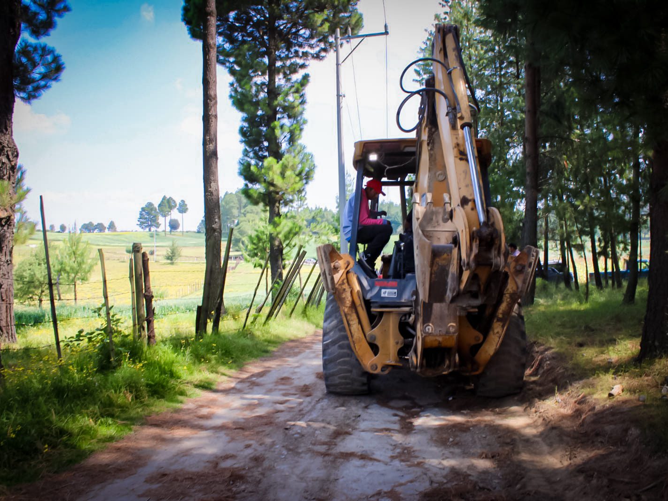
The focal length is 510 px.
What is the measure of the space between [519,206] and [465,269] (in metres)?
14.5

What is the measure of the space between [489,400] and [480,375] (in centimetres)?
34

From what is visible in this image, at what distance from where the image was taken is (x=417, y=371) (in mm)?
4928

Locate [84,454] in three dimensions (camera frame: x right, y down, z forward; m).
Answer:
(-2.07, 1.70, 4.27)

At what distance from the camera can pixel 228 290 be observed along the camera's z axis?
5349 cm

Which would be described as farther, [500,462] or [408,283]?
[408,283]

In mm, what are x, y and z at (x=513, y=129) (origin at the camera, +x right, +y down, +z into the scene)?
(5432, -3655, 15255)

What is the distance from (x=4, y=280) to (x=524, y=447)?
9.53 meters

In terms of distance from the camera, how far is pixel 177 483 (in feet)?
11.9

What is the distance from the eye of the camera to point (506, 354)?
5.43 m

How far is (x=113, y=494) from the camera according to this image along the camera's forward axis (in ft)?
11.4

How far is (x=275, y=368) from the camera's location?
8149 mm

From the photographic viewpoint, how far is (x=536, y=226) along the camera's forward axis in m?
10.9

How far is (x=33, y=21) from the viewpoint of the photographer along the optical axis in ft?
35.0

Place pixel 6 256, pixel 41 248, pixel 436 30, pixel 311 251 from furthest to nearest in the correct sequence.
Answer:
pixel 311 251 > pixel 41 248 > pixel 6 256 > pixel 436 30

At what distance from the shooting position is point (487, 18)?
276 inches

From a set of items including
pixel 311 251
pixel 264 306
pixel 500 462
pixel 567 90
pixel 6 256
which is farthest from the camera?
pixel 311 251

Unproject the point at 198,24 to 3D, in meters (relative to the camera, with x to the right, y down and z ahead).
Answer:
(-3.08, -5.15, 11.62)

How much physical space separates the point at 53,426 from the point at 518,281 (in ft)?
14.5

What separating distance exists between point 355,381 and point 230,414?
143 cm

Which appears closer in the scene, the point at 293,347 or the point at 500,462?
the point at 500,462

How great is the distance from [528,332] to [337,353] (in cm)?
410
